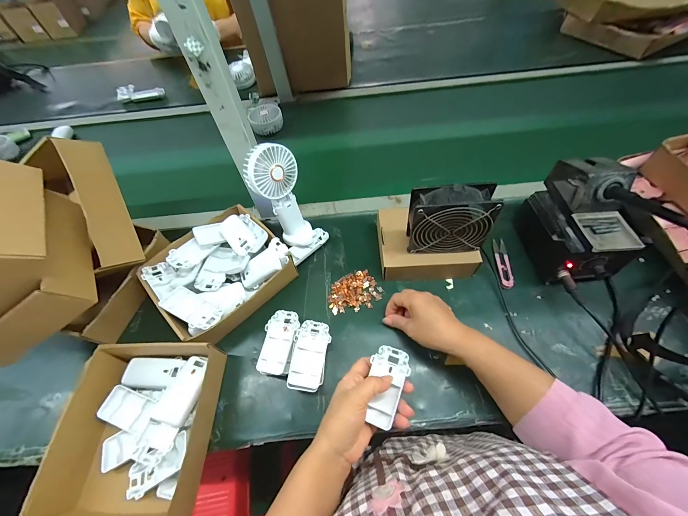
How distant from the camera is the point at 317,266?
0.55 meters

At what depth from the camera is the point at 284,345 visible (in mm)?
448

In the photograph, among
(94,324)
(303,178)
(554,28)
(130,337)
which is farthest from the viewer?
(554,28)

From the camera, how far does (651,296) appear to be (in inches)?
18.35

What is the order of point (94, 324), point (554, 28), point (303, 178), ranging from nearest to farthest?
point (94, 324) → point (303, 178) → point (554, 28)

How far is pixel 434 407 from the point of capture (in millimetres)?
422

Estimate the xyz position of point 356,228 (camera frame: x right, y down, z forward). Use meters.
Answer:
(0.025, -0.061, 0.599)

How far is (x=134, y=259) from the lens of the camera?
47.8 centimetres

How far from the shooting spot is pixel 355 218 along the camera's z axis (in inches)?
23.75

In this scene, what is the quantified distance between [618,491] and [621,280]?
1.295 ft

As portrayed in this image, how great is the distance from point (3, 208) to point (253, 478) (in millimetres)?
773

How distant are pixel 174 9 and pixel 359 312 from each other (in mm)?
463

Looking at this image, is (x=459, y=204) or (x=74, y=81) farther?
(x=74, y=81)

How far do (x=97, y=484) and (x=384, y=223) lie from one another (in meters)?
0.57

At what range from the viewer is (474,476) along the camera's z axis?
26.5 cm

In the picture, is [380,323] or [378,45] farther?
[378,45]

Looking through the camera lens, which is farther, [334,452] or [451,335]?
[451,335]

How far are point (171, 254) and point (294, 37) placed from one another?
64.5cm

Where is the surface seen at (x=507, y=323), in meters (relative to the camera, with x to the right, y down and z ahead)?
(0.265, 0.106, 0.469)

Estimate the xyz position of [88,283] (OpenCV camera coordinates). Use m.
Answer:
(-0.372, 0.037, 0.421)

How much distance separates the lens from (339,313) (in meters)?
0.50

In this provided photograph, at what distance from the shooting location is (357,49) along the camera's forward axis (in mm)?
1024

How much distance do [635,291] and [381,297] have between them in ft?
1.35
